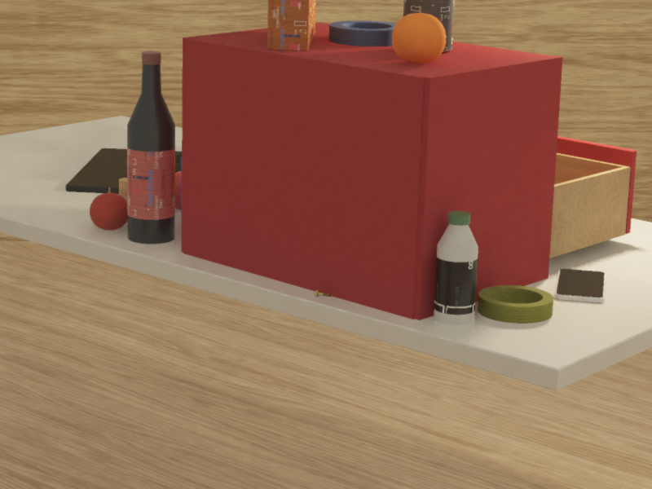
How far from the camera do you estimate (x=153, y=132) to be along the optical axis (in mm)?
2569

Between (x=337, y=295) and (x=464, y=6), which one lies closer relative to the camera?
(x=337, y=295)

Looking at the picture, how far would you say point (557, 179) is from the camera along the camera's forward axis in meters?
2.750

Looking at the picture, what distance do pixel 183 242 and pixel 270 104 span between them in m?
0.304

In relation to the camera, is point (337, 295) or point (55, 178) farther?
point (55, 178)

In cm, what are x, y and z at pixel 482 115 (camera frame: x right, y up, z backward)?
(21.7, 17.9, -228.0)

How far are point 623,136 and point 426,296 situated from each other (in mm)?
3177

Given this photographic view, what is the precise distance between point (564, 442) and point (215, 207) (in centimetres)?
136.1

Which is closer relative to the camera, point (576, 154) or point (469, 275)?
point (469, 275)

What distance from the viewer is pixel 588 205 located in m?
2.585

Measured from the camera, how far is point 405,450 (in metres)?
3.499

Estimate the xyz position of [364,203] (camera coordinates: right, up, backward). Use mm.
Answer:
(54, 57, -2290)

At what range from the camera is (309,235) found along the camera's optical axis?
2.373 meters

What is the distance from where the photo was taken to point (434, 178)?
222.7 centimetres

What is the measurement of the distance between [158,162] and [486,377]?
5.219 ft

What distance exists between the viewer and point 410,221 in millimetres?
2239

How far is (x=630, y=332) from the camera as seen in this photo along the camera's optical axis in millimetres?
2240
